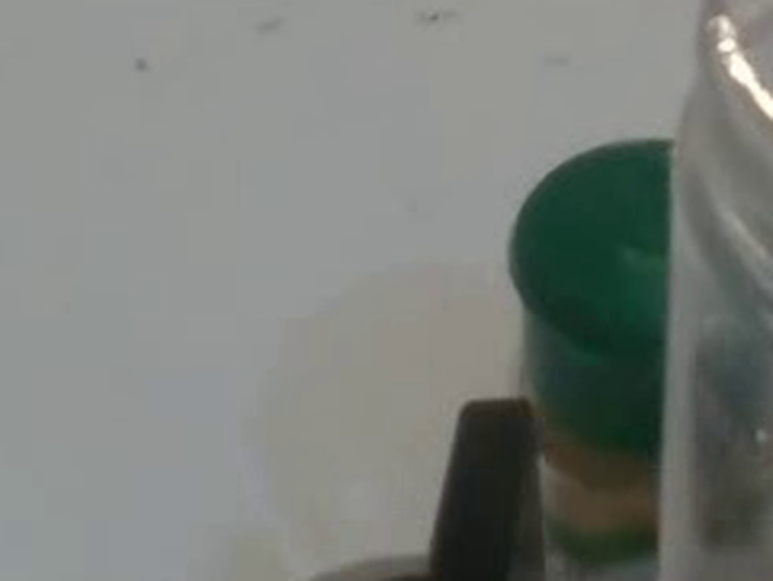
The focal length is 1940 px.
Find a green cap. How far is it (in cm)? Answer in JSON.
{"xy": [591, 219], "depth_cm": 24.1}
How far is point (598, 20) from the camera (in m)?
0.43
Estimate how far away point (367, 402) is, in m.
0.35
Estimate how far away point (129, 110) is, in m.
0.41
